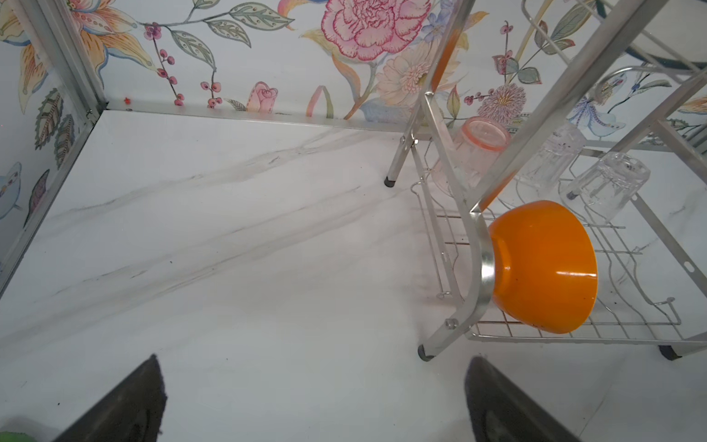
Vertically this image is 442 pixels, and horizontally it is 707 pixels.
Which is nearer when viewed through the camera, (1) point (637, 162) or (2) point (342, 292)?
(2) point (342, 292)

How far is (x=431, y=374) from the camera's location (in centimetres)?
34.5

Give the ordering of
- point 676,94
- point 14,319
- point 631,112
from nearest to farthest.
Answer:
point 14,319, point 676,94, point 631,112

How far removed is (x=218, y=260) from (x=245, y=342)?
0.095 meters

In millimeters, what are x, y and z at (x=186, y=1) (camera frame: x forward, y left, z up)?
(385, 231, 284)

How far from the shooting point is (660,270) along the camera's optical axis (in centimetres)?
51.3

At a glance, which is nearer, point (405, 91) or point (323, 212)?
point (323, 212)

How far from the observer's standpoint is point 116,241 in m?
0.330

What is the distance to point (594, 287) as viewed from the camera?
0.275 metres

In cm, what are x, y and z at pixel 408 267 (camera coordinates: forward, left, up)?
(41.0, -6.7, -5.4)

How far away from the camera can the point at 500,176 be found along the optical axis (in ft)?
0.785

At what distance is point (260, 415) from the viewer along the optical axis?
0.286m

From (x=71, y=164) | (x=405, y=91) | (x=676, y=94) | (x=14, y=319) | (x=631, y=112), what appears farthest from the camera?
(x=631, y=112)

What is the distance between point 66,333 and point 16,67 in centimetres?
31.6

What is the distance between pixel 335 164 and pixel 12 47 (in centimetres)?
43.5

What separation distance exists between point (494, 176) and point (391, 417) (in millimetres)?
229

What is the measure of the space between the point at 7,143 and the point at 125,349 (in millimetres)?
290

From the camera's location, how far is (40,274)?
29.2 centimetres

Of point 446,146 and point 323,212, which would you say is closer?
point 446,146

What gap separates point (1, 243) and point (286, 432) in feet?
1.296

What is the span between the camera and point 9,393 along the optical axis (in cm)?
24.1

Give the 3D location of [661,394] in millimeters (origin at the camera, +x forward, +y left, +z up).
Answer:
(397, -333, -176)

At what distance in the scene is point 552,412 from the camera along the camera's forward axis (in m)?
0.357
